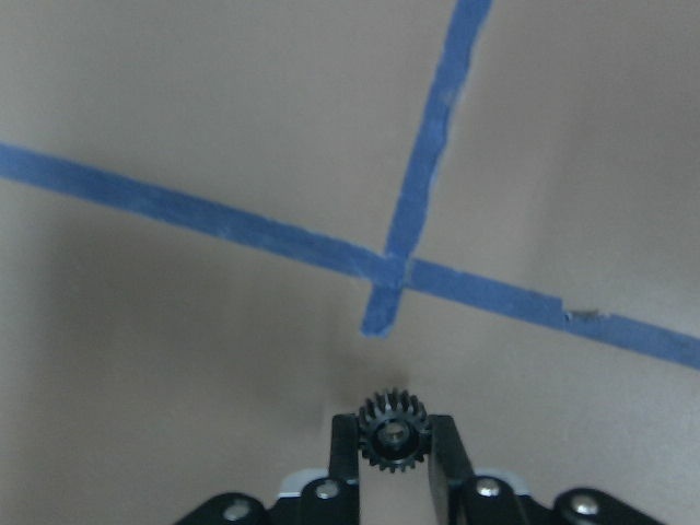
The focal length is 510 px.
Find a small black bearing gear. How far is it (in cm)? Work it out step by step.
Pixel: (395, 426)
Endpoints: (392, 389), (396, 468)
Size in the image = √((396 − 392)² + (468 − 389)²) = 79 px
Real size ≈ 2.2 cm
Depth = focal length × real size / size in the image = 510 × 2.2 / 79 = 14.2 cm
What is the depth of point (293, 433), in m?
0.167
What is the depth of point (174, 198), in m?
0.152
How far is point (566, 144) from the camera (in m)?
0.154
